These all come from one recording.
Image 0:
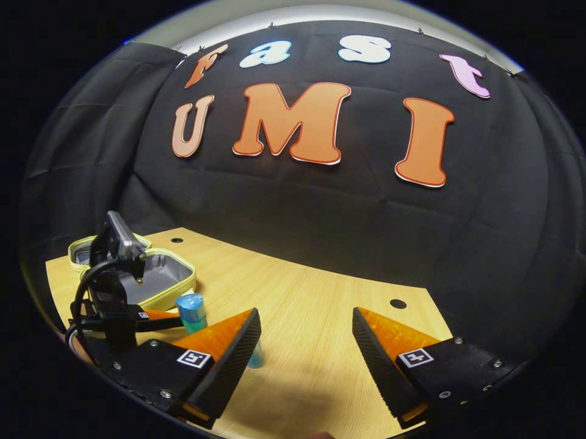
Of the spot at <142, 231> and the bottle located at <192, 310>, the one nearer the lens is the bottle located at <192, 310>.
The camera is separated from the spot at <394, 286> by 534 mm.
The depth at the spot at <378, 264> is 547 mm.
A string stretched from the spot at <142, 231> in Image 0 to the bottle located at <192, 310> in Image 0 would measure 887 mm.
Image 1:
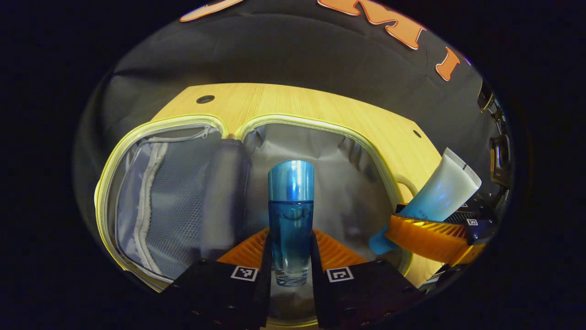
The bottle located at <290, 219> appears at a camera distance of 113 mm.
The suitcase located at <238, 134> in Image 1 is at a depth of 179 mm.
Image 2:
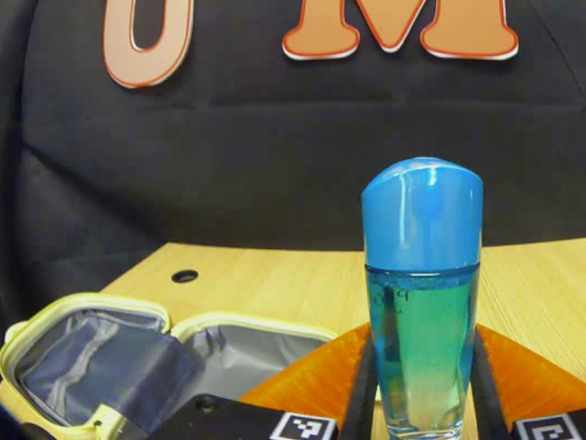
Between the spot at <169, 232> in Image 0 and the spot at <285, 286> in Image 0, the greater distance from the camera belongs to the spot at <169, 232> in Image 0.
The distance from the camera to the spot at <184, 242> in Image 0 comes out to 674 mm.
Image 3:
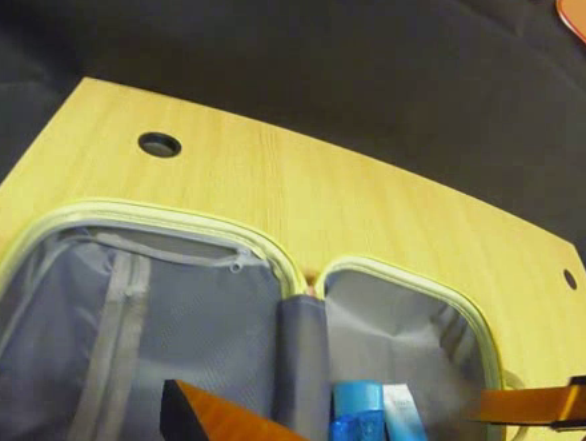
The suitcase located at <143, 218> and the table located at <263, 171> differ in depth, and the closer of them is the suitcase.
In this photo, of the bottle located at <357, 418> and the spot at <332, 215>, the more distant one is the spot at <332, 215>.
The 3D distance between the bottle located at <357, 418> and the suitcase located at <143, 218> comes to 258 mm.
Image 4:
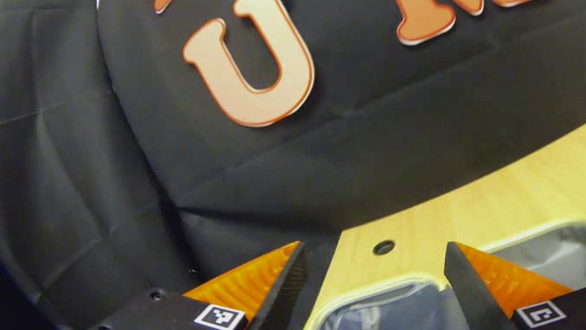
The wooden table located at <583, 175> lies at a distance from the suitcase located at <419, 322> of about 471 mm.
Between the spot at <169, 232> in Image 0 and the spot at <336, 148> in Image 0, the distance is 758 mm.
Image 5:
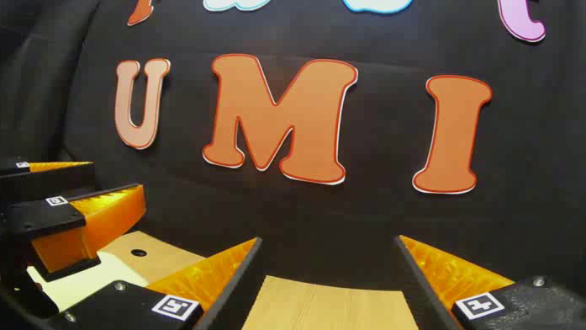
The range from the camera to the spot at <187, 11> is 630 mm.
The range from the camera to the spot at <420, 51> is 490 mm.
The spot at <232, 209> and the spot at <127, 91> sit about 517 mm from each other.
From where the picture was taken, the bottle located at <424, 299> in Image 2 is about 106 mm away.
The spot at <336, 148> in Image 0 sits 484 mm from the camera.
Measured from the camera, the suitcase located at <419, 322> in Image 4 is 306 mm away.
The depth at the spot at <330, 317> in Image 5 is 558 mm.
